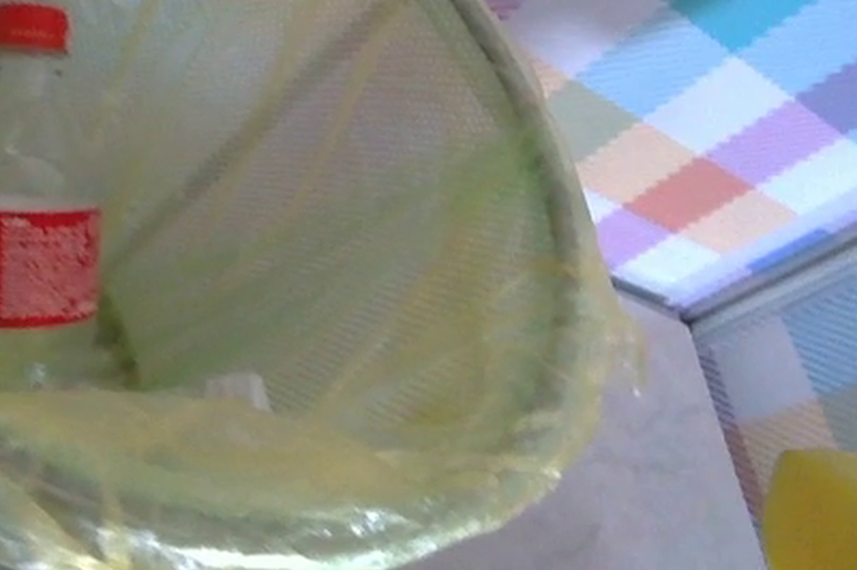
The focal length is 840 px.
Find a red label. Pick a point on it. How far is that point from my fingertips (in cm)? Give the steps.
Where the fingertips would meet: pixel (342, 496), depth ≈ 9.3 cm
Red label: pixel (20, 271), depth ≈ 31.8 cm
Forward = object depth − fingertip depth = 31.8 − 9.3 = 22.5 cm
Right of the fingertips ≈ -12.0 cm
Down from the fingertips ≈ 0.0 cm
Total distance = √(forward² + right² + down²) = √(22.5² + (-12.0)² + 0.0²) = 25.5 cm
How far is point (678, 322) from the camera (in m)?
0.909
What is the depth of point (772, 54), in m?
0.638
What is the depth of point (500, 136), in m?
0.302
